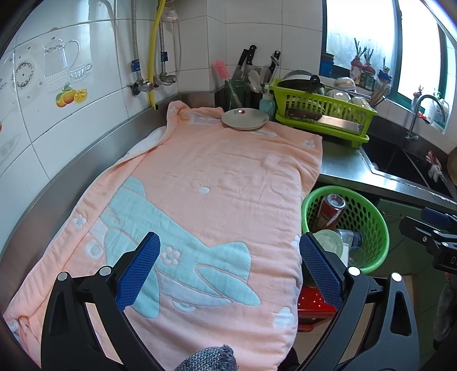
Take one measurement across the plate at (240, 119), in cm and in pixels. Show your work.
Actual size ≈ 18.2 cm
Edges: (221, 119), (268, 119)
Size in pixels = 268 - 221 = 47 px
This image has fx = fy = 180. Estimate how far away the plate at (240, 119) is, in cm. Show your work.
Depth = focal length · actual size / size in pixels = 180 · 18.2 / 47 = 69.7 cm
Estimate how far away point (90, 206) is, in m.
0.32
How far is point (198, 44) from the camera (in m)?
0.54
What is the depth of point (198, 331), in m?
0.18
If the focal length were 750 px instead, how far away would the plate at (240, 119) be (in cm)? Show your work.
Depth = focal length · actual size / size in pixels = 750 · 18.2 / 47 = 290.4 cm
